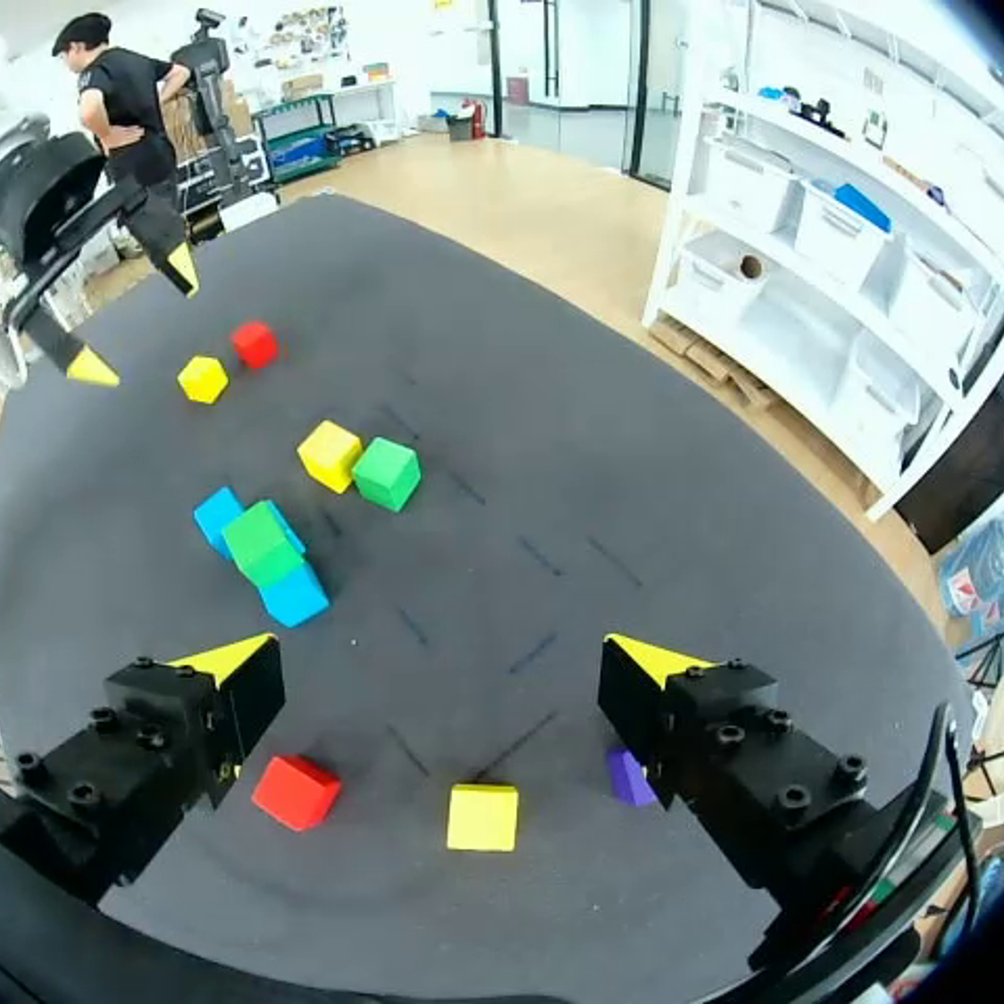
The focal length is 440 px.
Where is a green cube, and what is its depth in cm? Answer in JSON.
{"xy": [385, 471], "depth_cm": 26.3}
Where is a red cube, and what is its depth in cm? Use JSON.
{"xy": [298, 793], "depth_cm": 16.3}
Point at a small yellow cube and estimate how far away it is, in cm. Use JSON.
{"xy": [203, 381], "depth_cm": 33.8}
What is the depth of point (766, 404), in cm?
123.6
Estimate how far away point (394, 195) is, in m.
2.382
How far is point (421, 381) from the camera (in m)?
0.346
